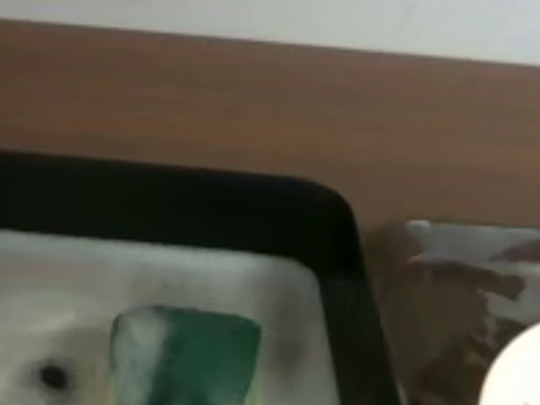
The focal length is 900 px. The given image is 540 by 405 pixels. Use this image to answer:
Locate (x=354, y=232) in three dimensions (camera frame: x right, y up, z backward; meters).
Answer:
(0.033, -0.012, -0.380)

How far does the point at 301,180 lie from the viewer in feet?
1.284

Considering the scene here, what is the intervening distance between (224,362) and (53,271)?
10.5cm

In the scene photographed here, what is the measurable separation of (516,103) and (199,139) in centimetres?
22.2

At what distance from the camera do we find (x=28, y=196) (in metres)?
0.390

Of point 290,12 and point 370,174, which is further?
point 290,12

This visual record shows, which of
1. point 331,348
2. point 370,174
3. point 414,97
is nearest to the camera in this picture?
point 331,348

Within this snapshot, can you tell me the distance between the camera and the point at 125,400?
297 mm

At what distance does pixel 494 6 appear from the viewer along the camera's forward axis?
0.638 meters

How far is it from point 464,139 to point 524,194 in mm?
59

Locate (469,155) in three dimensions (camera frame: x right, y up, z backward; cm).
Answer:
(11.1, 2.8, -53.4)

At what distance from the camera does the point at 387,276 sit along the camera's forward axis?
41.6 cm

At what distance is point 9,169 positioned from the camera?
15.15 inches

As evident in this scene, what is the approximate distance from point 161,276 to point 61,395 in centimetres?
8.0

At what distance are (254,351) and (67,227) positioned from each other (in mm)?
122

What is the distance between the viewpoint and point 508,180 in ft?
1.689

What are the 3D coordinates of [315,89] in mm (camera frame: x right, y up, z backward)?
(27, 73, -582)

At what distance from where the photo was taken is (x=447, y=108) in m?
0.584

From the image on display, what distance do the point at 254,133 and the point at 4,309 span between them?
211 millimetres

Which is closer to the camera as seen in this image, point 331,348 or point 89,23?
point 331,348

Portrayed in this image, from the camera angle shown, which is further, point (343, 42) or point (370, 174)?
point (343, 42)

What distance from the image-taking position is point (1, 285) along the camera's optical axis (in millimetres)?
365

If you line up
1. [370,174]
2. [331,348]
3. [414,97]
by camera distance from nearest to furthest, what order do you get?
[331,348] < [370,174] < [414,97]
